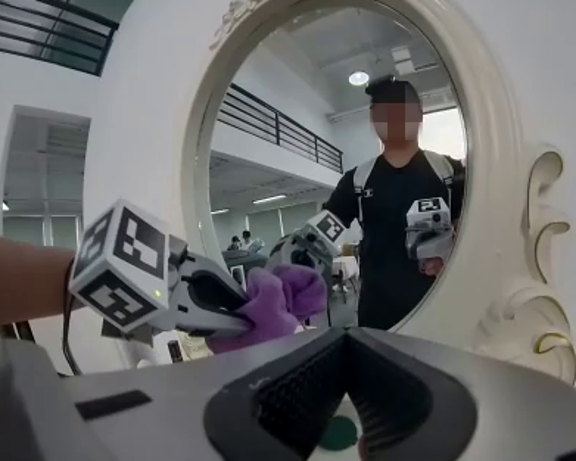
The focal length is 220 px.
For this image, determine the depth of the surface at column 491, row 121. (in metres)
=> 0.128 m
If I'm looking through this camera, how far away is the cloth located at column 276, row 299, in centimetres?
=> 26.4 cm
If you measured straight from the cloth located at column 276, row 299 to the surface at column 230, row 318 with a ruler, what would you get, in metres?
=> 0.056 m
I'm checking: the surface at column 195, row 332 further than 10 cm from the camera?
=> yes
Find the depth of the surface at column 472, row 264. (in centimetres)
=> 14.9 cm
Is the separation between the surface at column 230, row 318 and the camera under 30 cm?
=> yes
